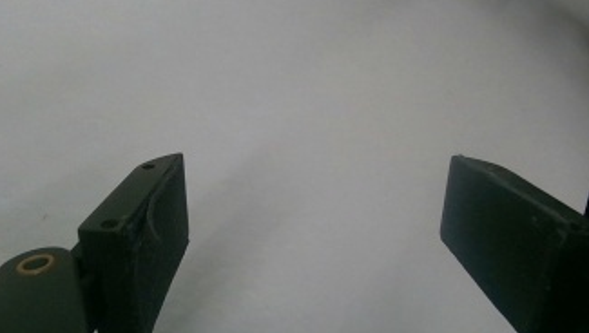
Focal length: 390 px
[request] Could you estimate how far the spot at pixel column 446, row 218 is from the camera?
(A) 118mm
(B) 254mm
[reply] A
[request] Could you estimate how far the spot at pixel column 276, row 210 is from the camera?
(A) 162mm
(B) 96mm
(C) 57mm
[reply] A
[request] Could you estimate how far the spot at pixel column 463, row 306 is from the camera?
(A) 330mm
(B) 174mm
(C) 626mm
(D) 92mm
[reply] B
[request] Could you estimate how far the spot at pixel column 8, row 9 is from the camera?
(A) 231mm
(B) 160mm
[reply] B
[request] Could you estimate how far the spot at pixel column 437, row 96 is from the camera?
(A) 402mm
(B) 238mm
(C) 677mm
(D) 141mm
[reply] B
[request] Could you estimate how far the spot at pixel column 2, row 149 is from the camera?
(A) 203mm
(B) 308mm
(C) 133mm
[reply] C
[request] how far away is the spot at pixel column 428, row 285 from the camera in this shot
(A) 802mm
(B) 372mm
(C) 1726mm
(D) 173mm
[reply] D
[request] distance the spot at pixel column 437, row 96 and the spot at pixel column 8, row 9
(A) 221mm
(B) 465mm
[reply] A
